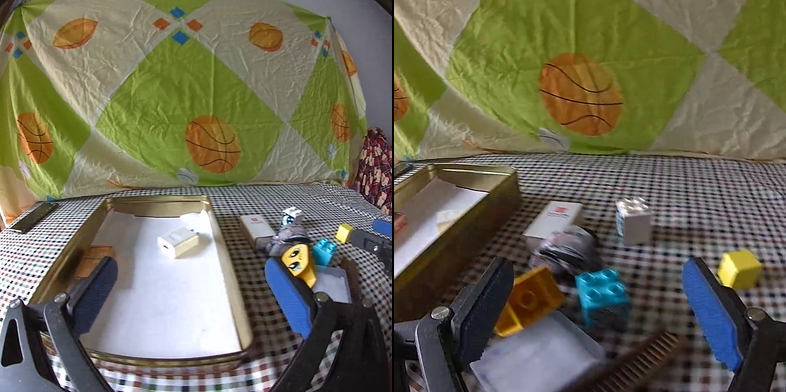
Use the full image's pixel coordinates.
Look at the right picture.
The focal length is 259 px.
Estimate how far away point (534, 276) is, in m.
0.173
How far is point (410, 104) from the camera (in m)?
0.492
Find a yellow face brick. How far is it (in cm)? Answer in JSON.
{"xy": [531, 298], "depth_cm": 16.7}
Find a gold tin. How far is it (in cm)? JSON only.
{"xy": [493, 212], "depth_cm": 29.0}
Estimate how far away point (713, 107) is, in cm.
41.9
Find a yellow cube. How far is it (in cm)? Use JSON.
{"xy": [739, 269], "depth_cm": 18.7}
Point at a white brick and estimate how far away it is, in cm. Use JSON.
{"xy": [634, 223], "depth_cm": 26.0}
